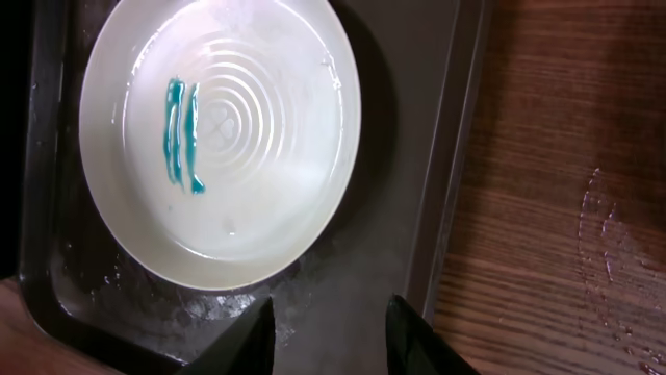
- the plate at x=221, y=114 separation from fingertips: 147 mm
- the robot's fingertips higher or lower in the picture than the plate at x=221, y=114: lower
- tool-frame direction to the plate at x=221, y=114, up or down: up
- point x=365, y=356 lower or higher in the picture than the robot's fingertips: lower
